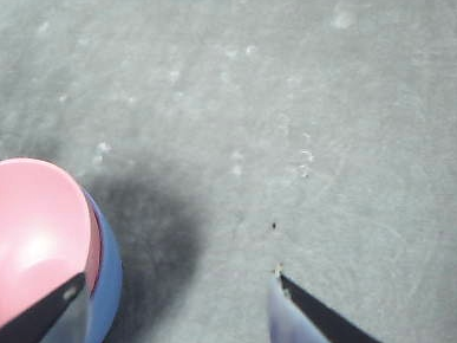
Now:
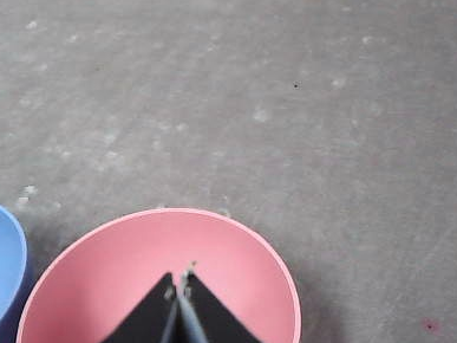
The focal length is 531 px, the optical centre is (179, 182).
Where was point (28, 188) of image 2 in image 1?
[101, 146]
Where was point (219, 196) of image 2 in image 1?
[299, 135]
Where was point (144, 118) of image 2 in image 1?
[208, 44]
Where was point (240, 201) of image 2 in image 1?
[323, 138]
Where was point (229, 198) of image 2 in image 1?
[311, 135]
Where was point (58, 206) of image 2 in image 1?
[132, 163]
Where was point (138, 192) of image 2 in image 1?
[211, 138]
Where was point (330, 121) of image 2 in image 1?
[428, 16]
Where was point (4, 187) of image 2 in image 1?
[77, 147]
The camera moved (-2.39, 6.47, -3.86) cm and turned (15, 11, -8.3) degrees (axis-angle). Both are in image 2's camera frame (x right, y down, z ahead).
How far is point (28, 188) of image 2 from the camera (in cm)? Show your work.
Match in image 1: (101, 146)
Lens distortion: small
Corrected for the turn = (101, 146) rotated by (-15, -11, 8.3) degrees = (-14, 268)
Shift in y = 268 - 188 = 80 px
Pixels from centre = 268 - 182 = 86 px
Depth = (focal length * move down - pixels from centre * move ahead) / shift = (531 * 6.47 - 86 * (-3.86)) / 80 = (3435.57 - (-331.96)) / 80 = 3767.53 / 80 = 47.1 cm
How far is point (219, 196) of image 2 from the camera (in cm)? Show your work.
Match in image 1: (299, 135)
Lens distortion: small
Corrected for the turn = (299, 135) rotated by (-15, -11, 8.3) degrees = (191, 285)
Shift in y = 285 - 196 = 89 px
Pixels from centre = 285 - 182 = 103 px
Depth = (focal length * move down - pixels from centre * move ahead) / shift = (531 * 6.47 - 103 * (-3.86)) / 89 = (3435.57 - (-397.58)) / 89 = 3833.15 / 89 = 43.1 cm
